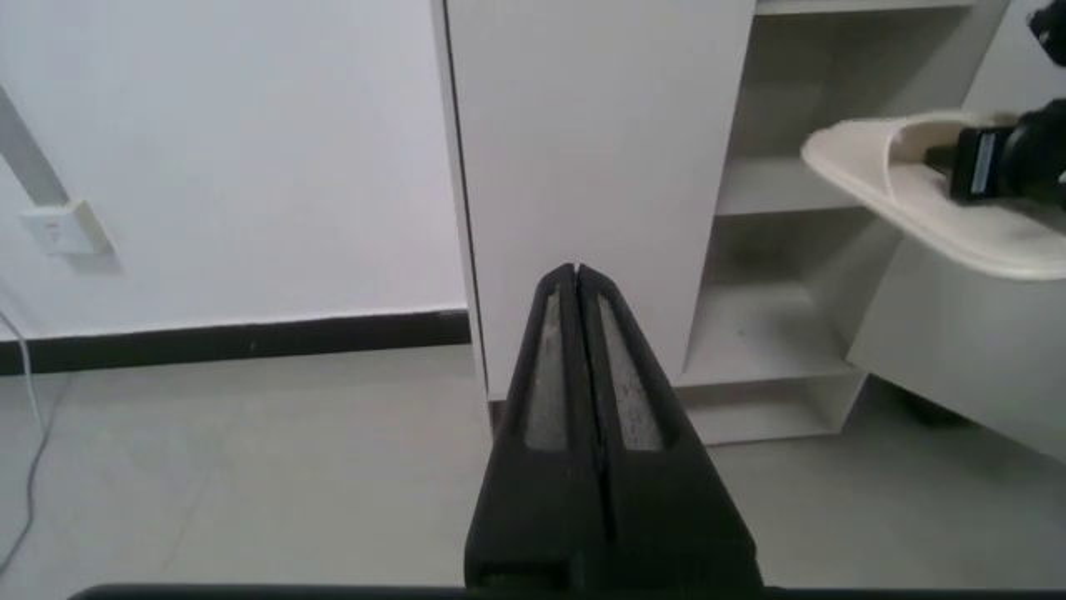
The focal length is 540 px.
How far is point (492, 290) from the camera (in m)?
0.467
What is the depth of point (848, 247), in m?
0.571
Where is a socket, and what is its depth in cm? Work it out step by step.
Position in the image: (64, 227)
Edges: (60, 207), (69, 253)
Span in the image = sqrt((69 - 60)^2 + (253 - 207)^2) = 47 px
Real span ≈ 5.5 cm
Distance from the camera = focal length * real span / span in the image = 540 * 5.5 / 47 = 63.2 cm
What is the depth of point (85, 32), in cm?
52.3
